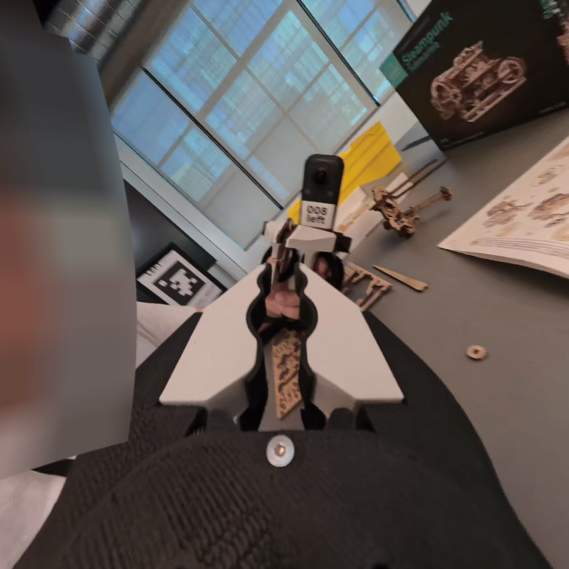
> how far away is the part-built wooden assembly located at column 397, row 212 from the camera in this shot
roughly 31.1 centimeters
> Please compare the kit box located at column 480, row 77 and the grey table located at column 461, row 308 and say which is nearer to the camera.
the grey table
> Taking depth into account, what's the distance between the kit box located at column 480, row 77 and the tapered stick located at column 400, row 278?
roughly 25.6 centimeters
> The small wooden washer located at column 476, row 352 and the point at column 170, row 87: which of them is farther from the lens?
the point at column 170, row 87
